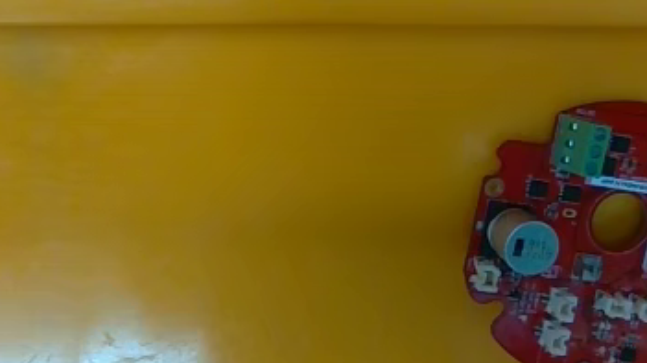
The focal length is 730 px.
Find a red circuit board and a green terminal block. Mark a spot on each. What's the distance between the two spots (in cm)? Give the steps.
Red circuit board: pixel (590, 314), depth ~ 22.5 cm
Green terminal block: pixel (572, 146), depth ~ 21.5 cm
Gap across the image ~ 5.4 cm
Depth gap = 22.5 - 21.5 = 1.0 cm
Total distance = sqrt(gap across the image**2 + depth gap**2) = sqrt(5.4**2 + 1.0**2) = 5.5 cm
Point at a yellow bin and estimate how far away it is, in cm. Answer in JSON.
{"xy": [188, 4], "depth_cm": 14.0}
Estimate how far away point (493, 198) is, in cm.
22.0
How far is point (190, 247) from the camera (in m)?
0.229
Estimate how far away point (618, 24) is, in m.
0.145
